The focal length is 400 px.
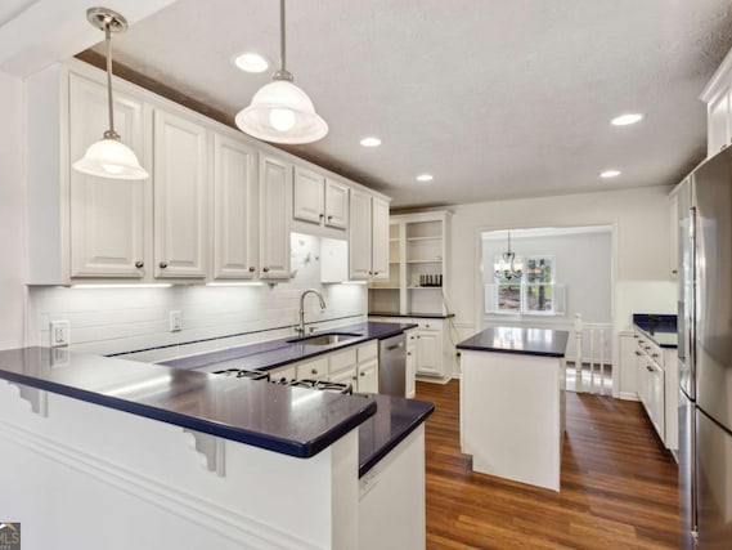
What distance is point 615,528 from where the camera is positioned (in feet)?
7.72

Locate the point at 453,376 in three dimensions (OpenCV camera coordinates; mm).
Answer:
(1258, 1471, 5835)

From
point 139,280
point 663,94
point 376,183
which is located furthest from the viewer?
point 376,183

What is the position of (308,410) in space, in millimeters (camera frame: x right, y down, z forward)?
(-139, 321, 943)

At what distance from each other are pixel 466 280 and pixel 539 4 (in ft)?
14.4

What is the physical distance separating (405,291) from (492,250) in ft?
11.4

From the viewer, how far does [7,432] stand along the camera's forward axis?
159 cm

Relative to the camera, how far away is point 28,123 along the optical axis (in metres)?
1.76

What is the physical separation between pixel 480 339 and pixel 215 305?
2.12m

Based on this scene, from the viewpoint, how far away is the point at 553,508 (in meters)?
2.55

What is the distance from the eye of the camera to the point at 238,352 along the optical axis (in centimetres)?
284

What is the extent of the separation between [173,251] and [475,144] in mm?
2426

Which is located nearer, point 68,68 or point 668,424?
point 68,68

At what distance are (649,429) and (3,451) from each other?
4.83 metres

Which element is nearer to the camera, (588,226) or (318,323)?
(318,323)

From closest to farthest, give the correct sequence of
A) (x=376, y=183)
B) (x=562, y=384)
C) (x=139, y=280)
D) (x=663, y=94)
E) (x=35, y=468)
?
(x=35, y=468) → (x=139, y=280) → (x=663, y=94) → (x=562, y=384) → (x=376, y=183)

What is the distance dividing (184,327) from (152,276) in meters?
0.64

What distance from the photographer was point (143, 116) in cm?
203

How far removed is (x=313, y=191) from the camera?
3.43 metres

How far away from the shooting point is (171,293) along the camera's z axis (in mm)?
2542

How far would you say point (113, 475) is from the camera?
125cm

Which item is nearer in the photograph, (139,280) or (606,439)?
(139,280)

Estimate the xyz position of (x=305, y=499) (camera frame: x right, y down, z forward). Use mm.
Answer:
(-134, 494, 876)
